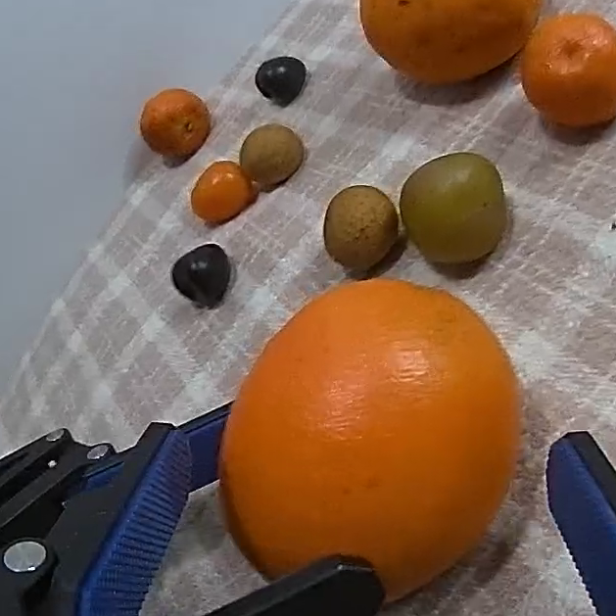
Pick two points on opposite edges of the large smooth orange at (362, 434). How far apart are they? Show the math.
Real size ≈ 6.2 cm
Edge pixels: (232, 409), (517, 465)
Apparent size = sqrt((517 - 232)^2 + (465 - 409)^2) = 290 px
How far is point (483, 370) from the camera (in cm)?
12.1
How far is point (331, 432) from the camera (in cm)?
11.1
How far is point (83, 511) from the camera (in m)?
0.085
